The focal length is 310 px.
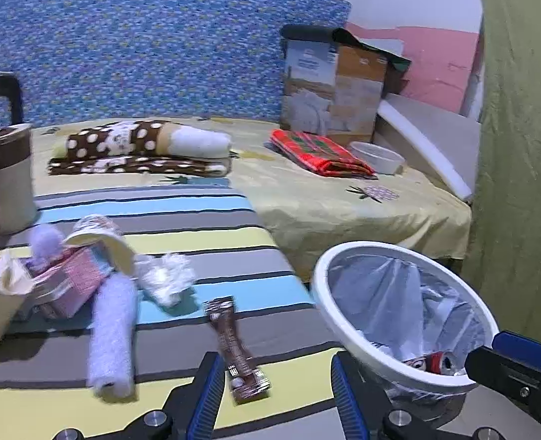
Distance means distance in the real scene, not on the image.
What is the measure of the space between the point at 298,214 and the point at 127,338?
1.742 feet

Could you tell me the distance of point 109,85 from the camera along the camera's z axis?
1177 mm

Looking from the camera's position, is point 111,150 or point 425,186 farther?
point 425,186

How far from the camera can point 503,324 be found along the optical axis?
0.81 meters

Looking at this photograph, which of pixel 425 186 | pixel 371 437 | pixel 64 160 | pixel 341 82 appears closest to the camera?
pixel 371 437

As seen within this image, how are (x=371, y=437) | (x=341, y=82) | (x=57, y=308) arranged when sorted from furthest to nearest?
(x=341, y=82) > (x=57, y=308) > (x=371, y=437)

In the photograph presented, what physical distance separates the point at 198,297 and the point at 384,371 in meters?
0.18

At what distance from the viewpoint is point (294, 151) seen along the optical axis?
1.01 metres

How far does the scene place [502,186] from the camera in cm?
83.3

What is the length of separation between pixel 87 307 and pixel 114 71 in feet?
4.33

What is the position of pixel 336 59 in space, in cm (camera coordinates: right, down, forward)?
(25.4, -65.9, 111.1)

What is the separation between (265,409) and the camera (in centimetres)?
17.7

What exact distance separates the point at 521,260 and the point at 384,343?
75.7 centimetres

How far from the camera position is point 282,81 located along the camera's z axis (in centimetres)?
151.5

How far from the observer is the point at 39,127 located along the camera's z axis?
108.7 centimetres

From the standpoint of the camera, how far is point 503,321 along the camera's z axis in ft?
2.67

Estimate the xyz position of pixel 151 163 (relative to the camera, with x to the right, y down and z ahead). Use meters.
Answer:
(-0.304, -0.155, 0.751)

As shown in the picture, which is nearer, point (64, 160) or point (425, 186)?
point (64, 160)

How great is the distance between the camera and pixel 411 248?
831 mm

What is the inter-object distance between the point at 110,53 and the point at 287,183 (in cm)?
106.0

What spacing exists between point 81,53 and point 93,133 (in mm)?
734

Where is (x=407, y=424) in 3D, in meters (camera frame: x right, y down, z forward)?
(0.037, 0.052, 0.062)

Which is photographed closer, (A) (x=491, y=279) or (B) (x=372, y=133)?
(A) (x=491, y=279)
